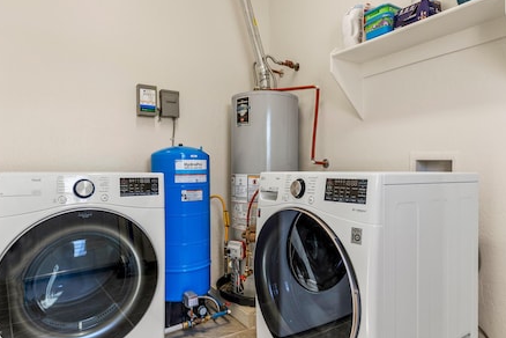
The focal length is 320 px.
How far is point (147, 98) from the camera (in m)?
1.997
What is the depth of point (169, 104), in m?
2.051
